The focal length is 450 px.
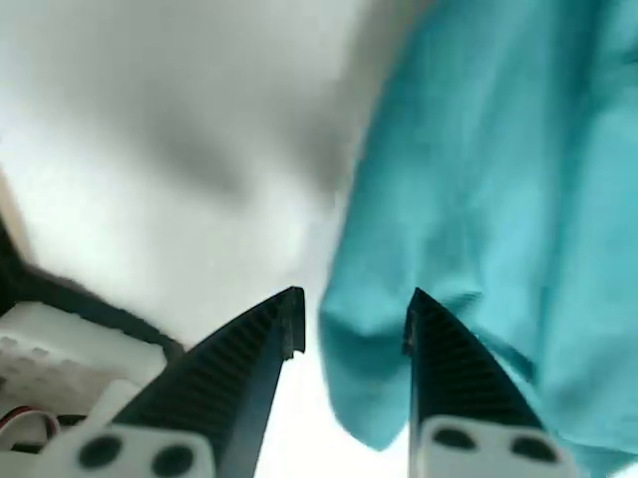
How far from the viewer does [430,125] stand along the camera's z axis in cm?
13.0

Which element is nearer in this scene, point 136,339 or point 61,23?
point 61,23

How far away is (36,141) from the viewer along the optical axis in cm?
14.1

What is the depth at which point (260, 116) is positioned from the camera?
0.433ft

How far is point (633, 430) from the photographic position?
0.182 metres

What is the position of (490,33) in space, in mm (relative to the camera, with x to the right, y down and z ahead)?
(46, -52, 117)

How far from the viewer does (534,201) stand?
0.461 ft

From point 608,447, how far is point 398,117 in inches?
6.62

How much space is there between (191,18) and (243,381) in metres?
0.093

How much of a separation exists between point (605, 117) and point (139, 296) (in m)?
0.160

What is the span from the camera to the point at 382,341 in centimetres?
16.8

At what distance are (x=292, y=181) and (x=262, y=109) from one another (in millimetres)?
24

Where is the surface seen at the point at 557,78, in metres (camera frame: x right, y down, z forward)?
(0.066, -0.042, 0.123)

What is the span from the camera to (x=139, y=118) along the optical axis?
13.4cm

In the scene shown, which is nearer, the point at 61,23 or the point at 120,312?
the point at 61,23

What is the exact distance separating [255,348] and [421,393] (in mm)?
39

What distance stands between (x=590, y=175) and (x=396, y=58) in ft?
0.220

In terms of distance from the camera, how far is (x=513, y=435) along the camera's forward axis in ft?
0.249

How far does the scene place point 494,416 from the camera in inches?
3.22

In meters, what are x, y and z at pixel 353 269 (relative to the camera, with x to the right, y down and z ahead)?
(0.014, 0.012, 0.154)

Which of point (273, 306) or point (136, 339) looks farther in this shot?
point (136, 339)
